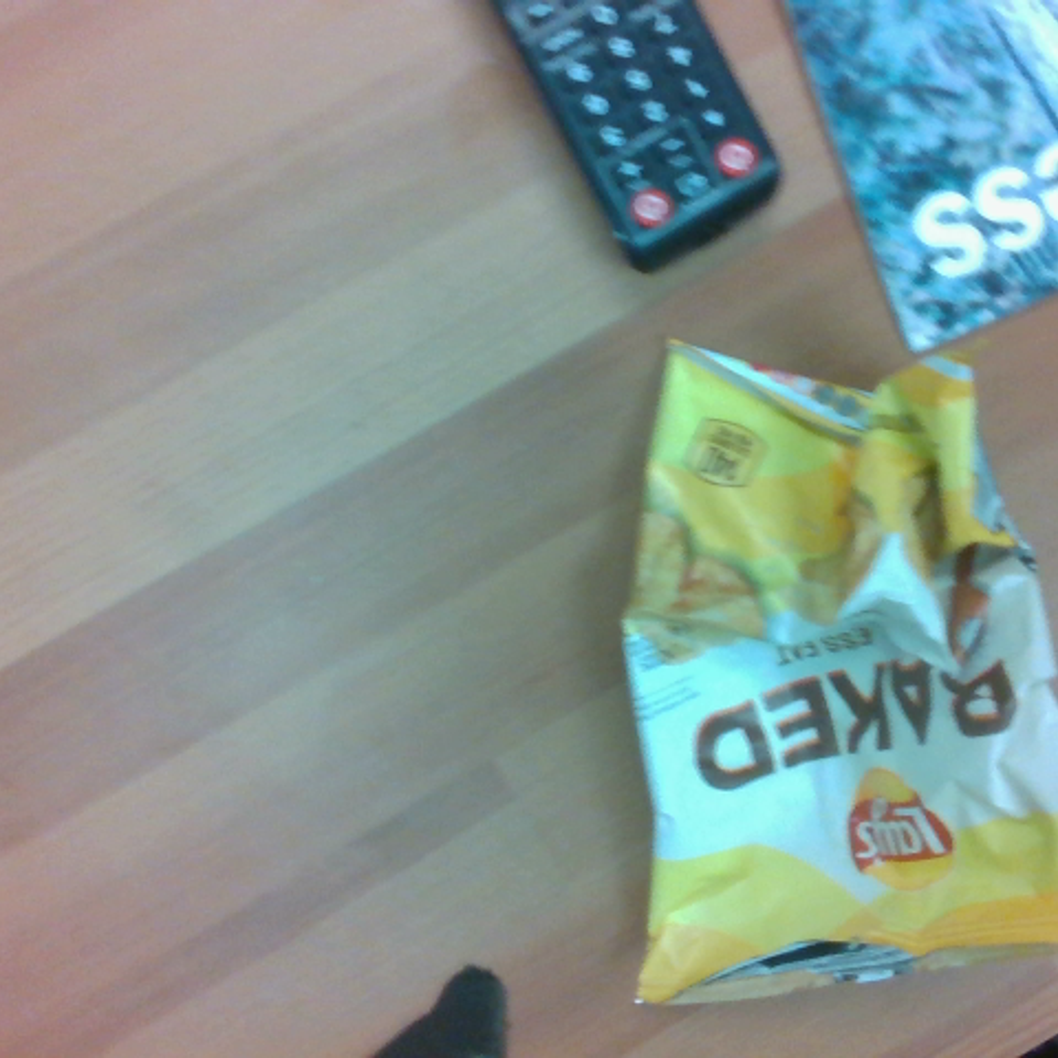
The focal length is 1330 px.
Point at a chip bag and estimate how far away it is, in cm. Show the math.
Pixel: (880, 805)
Edges: (870, 395), (896, 972)
Span in the image = √((896 − 870)² + (972 − 395)²) = 578 px
Real span ≈ 13.7 cm
Depth = focal length × real span / span in the image = 1330 × 13.7 / 578 = 31.5 cm
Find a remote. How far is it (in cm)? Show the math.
Pixel: (646, 100)
Edges: (567, 138), (721, 58)
Span in the image = √((721 − 567)² + (138 − 58)²) = 174 px
Real span ≈ 4.3 cm
Depth = focal length × real span / span in the image = 1330 × 4.3 / 174 = 32.9 cm
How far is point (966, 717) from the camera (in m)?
0.31
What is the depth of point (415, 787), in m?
0.35
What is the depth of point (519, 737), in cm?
34.7
